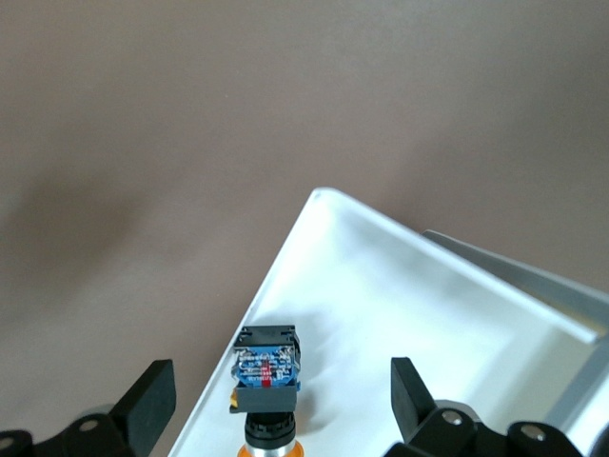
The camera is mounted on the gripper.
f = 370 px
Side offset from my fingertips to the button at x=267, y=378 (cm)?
Left: 1.2 cm.
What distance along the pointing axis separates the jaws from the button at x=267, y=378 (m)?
0.051 m.
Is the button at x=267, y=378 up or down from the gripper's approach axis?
Down.
